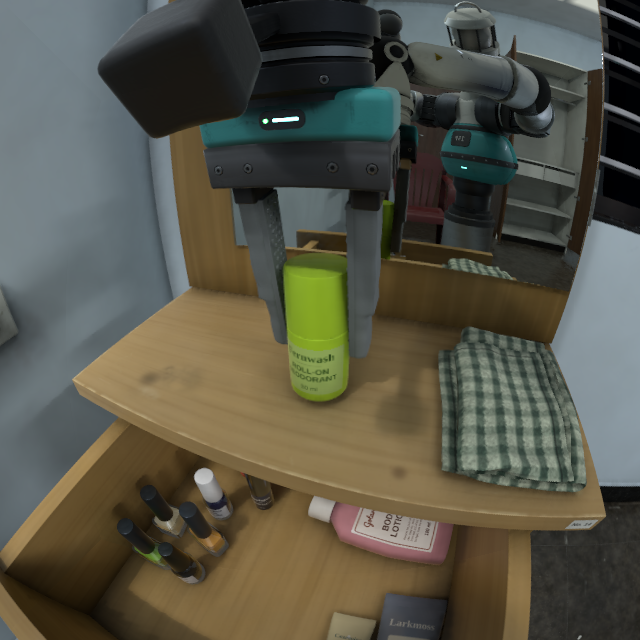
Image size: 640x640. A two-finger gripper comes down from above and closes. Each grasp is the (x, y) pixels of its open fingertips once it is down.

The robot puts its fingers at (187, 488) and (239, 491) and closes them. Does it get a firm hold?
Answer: Yes

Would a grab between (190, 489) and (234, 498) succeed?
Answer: Yes

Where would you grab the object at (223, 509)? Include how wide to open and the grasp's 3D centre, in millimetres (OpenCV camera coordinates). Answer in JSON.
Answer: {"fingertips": [[187, 490], [238, 497]], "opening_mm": 53, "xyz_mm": [-102, 164, 264]}

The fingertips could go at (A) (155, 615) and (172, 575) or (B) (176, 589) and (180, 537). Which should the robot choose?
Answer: B

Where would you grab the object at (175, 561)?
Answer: [[167, 579], [196, 547]]

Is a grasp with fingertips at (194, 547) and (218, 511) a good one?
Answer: Yes

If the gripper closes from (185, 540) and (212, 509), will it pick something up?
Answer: Yes

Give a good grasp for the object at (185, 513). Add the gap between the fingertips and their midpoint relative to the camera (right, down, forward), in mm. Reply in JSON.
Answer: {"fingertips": [[187, 542], [216, 512]], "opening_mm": 39, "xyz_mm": [-102, 179, 227]}

